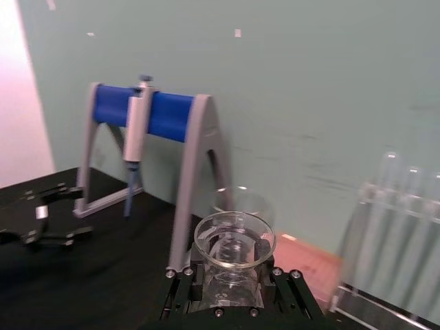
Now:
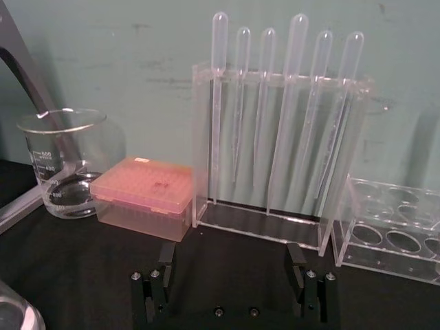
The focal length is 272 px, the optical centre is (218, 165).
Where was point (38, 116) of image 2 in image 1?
[217, 190]
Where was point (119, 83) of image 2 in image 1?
[281, 174]
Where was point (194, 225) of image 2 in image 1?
[332, 310]
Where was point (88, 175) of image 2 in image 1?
hidden
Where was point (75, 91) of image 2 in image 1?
[244, 172]
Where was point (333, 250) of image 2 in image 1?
out of view
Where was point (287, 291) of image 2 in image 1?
out of view
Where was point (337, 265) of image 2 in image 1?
out of view
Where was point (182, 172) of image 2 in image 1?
[326, 258]
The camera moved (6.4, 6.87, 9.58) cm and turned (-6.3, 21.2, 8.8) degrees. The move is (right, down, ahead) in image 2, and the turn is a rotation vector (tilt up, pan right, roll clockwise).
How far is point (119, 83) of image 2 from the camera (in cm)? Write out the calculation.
In image 1: (281, 174)
Lens distortion: small
Corrected for the turn = (281, 174) rotated by (6.3, -21.2, -8.8) degrees = (178, 142)
Shift in x = 178 − 119 = 59 px
Pixels from centre = 178 − 218 = -40 px
Depth = (focal length × move right − pixels from centre × move ahead) / shift = (272 × 6.4 − (-40) × 9.58) / 59 = (1740.8 − (-383.2)) / 59 = 2124 / 59 = 36.0 cm
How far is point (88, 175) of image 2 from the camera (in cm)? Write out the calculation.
In image 1: hidden, so can't triangulate
Depth ≈ 32.4 cm
